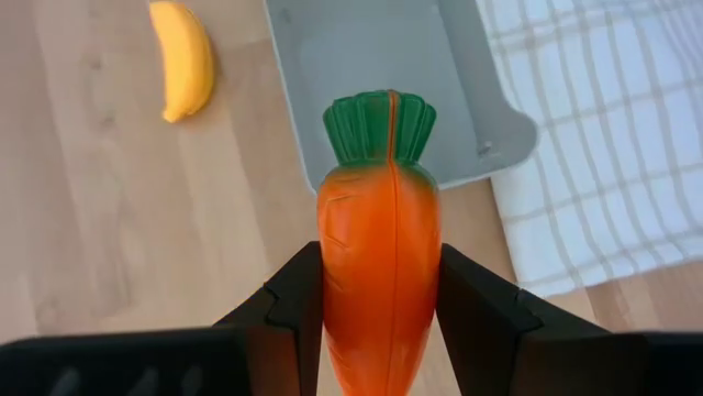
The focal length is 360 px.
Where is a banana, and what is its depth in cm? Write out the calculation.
Location: (187, 51)
Endpoints: (162, 61), (211, 55)
Apparent size = sqrt((211 - 162)**2 + (61 - 55)**2) = 49 px
Physical size ~ 3.5 cm
Distance from the camera = focal length * physical size / apparent size = 360 * 3.5 / 49 = 25.7 cm
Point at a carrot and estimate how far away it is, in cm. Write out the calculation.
Location: (377, 198)
Endpoints: (322, 246), (439, 241)
Apparent size = sqrt((439 - 322)**2 + (246 - 241)**2) = 117 px
Physical size ~ 3.0 cm
Distance from the camera = focal length * physical size / apparent size = 360 * 3.0 / 117 = 9.2 cm
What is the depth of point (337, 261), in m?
0.089
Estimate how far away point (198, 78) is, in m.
0.267
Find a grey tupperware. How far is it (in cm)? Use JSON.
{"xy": [357, 45], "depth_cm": 28.7}
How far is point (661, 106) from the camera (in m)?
0.263
